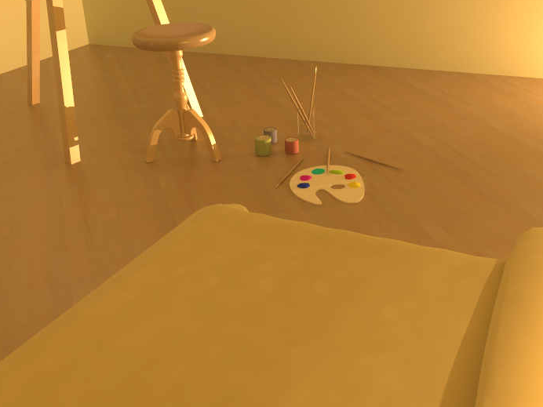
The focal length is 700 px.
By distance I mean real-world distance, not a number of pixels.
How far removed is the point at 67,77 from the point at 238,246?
6.16 feet

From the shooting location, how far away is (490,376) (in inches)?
38.0

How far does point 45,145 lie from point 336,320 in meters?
2.47

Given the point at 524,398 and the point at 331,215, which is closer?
the point at 524,398

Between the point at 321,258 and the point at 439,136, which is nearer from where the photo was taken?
the point at 321,258

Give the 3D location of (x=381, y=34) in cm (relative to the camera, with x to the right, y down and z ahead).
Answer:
(66, -102, 422)

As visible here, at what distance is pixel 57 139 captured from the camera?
338 cm

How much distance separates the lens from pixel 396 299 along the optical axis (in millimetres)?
1256

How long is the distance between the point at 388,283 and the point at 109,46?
4347 mm

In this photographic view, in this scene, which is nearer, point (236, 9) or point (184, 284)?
point (184, 284)

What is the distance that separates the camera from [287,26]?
4.48 m

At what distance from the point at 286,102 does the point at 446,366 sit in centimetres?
277

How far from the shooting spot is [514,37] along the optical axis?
387 centimetres

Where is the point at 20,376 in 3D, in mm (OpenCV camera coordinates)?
(-402, 276, 1103)

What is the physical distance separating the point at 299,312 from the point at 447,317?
0.83ft

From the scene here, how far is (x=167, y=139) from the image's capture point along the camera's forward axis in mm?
3304

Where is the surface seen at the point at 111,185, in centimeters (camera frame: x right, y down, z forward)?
(-66, -7, 284)

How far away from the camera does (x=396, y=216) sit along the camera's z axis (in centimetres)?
248

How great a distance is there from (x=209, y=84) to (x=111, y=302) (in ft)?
9.78

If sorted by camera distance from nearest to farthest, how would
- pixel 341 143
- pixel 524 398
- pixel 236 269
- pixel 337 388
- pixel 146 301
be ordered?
1. pixel 524 398
2. pixel 337 388
3. pixel 146 301
4. pixel 236 269
5. pixel 341 143

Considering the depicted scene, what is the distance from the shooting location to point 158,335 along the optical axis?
119cm

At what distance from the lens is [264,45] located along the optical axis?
461 centimetres

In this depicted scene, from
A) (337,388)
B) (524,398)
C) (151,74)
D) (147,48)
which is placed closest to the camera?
(524,398)
